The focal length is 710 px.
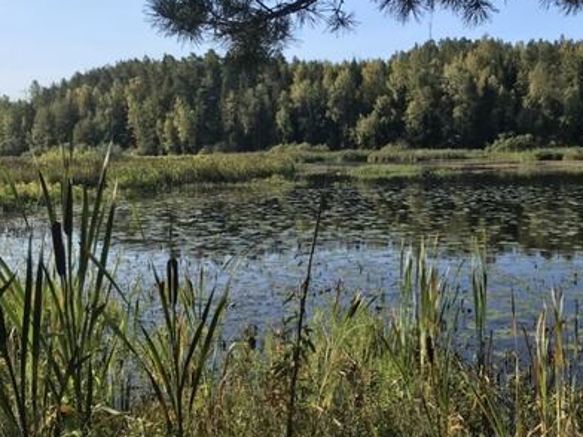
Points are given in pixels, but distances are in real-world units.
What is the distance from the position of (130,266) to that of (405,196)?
14.2 m

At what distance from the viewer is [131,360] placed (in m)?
4.83

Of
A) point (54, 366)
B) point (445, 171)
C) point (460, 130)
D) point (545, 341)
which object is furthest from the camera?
point (460, 130)

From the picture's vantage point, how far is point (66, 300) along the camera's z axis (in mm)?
1880

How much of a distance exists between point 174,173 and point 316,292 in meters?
23.6

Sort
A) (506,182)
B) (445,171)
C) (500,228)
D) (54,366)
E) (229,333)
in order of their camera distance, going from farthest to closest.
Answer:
(445,171), (506,182), (500,228), (229,333), (54,366)

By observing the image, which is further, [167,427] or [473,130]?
[473,130]

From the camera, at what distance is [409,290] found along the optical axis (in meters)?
3.49

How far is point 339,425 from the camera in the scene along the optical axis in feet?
9.39

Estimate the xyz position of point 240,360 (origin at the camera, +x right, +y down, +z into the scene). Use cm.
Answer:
(-28, 78, 398)

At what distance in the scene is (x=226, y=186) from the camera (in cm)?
3013

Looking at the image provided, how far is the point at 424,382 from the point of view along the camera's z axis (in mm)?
2749

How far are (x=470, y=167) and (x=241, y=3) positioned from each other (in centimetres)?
4488

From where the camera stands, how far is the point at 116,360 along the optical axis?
4323mm

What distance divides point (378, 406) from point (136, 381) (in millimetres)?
1979

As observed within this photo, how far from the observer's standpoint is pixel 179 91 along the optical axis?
234ft

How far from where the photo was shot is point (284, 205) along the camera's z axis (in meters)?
20.9

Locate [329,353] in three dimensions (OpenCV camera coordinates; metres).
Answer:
(0.18, 0.63, 3.37)

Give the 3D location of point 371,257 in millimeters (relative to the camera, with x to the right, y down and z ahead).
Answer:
(1256, 619, 11151)

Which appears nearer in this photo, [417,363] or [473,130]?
[417,363]

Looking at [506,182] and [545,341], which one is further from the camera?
[506,182]

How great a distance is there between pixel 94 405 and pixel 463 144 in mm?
76065

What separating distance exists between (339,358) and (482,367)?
2.47 feet
